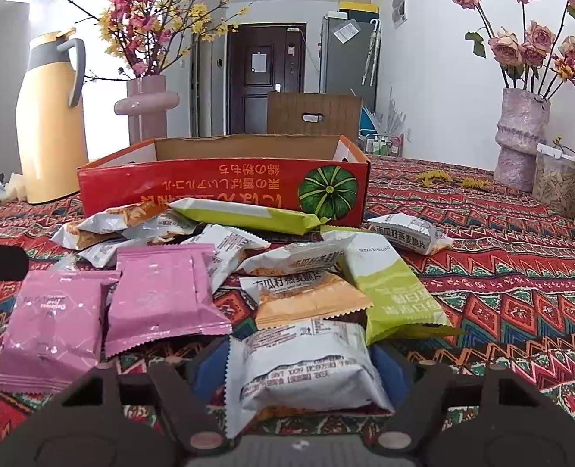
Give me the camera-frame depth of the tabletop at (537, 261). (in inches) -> 10.5 in
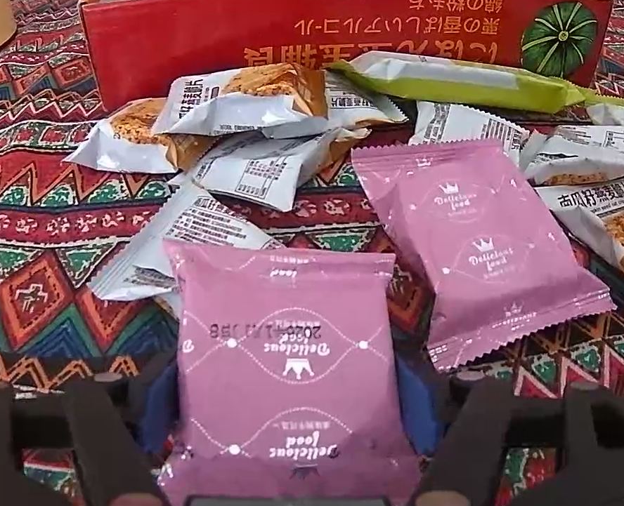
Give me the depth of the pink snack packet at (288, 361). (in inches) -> 5.2 in
